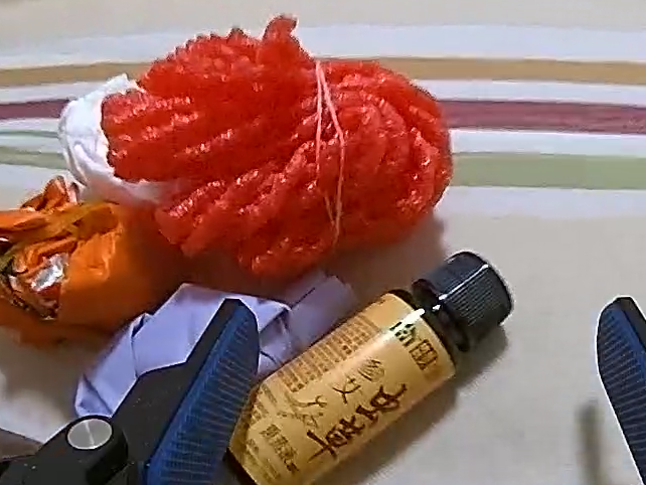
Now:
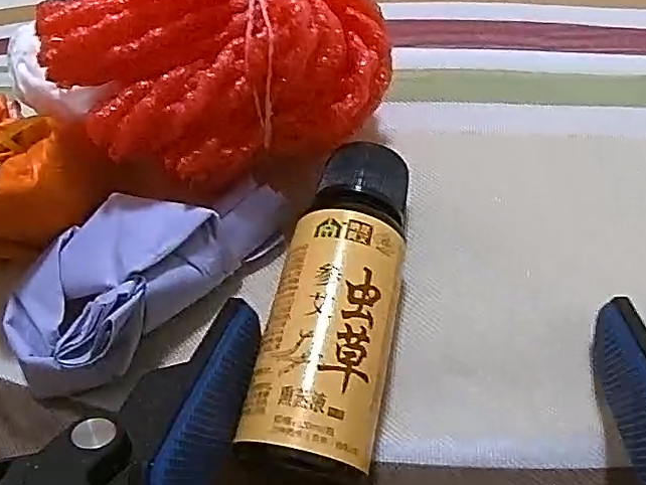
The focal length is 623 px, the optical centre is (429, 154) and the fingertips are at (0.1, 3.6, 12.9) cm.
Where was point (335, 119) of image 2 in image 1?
[400, 214]
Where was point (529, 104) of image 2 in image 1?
[572, 187]
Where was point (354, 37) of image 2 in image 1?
[417, 135]
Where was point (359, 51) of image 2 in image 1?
[422, 150]
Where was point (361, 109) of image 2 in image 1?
[425, 204]
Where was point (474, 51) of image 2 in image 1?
[517, 133]
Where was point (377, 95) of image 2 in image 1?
[439, 190]
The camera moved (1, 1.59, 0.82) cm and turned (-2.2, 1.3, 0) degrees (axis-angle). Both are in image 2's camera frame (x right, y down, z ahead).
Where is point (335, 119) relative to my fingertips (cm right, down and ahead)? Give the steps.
Same point in image 1: (400, 214)
Lens distortion: small
Without the rotation = (400, 214) rotated by (2.2, -1.3, 0) degrees = (386, 190)
Disparity in y = 190 - 119 = 71 px
Pixels from centre = 190 - 154 = 36 px
Depth = (focal length · move down - pixels from centre · move ahead) / disparity = (623 · 1.59 - 36 · 0.82) / 71 = (990.57 - 29.52) / 71 = 961.05 / 71 = 13.5 cm
Right of the camera = (x - centre x) · depth / focal length = (335 - 429) · 13.5 / 623 = -2.0 cm
Down from the camera = (y - centre y) · depth / focal length = (119 - 154) · 13.5 / 623 = -0.8 cm
From the fingertips = (right, down, depth) - fingertips = (-2.0, -0.8, 13.5) - (0.1, 3.6, 12.9) = (-2.1, -4.4, 0.6) cm
If I closed now, would that point be between the fingertips? no
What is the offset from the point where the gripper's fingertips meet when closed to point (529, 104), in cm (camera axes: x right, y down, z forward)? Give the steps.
Same point in image 1: (572, 187)
Lens distortion: small
Without the rotation = (572, 187) rotated by (2.2, -1.3, 0) degrees = (557, 163)
Disparity in y = 163 - 104 = 59 px
Pixels from centre = 163 - 154 = 9 px
Depth = (focal length · move down - pixels from centre · move ahead) / disparity = (623 · 1.59 - 9 · 0.82) / 59 = (990.57 - 7.38) / 59 = 983.19 / 59 = 16.7 cm
Right of the camera = (x - centre x) · depth / focal length = (529 - 429) · 16.7 / 623 = 2.7 cm
Down from the camera = (y - centre y) · depth / focal length = (104 - 154) · 16.7 / 623 = -1.3 cm
From the fingertips = (right, down, depth) - fingertips = (2.7, -1.3, 16.7) - (0.1, 3.6, 12.9) = (2.6, -4.9, 3.8) cm
If I closed now, would that point be between the fingertips? no
